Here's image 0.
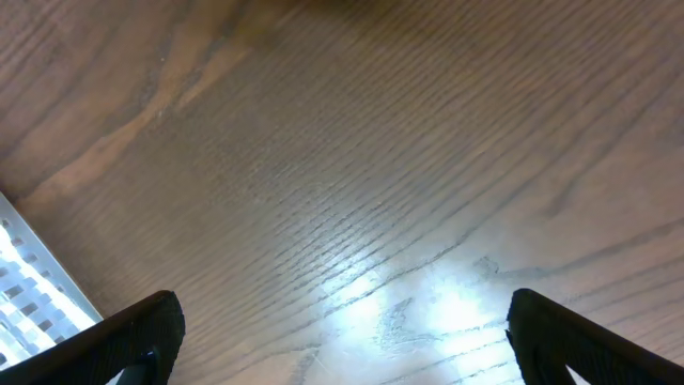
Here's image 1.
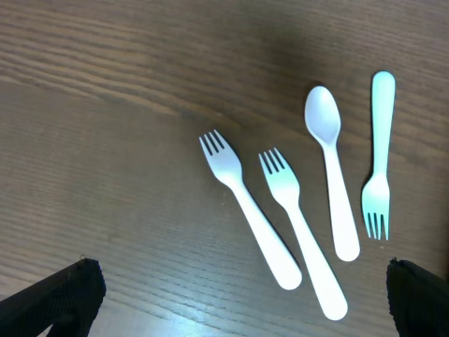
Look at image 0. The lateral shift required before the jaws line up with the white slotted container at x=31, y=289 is 20.0 cm left.
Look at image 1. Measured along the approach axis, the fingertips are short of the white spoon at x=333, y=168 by 18.3 cm.
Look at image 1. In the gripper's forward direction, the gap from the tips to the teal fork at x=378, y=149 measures 19.4 cm.
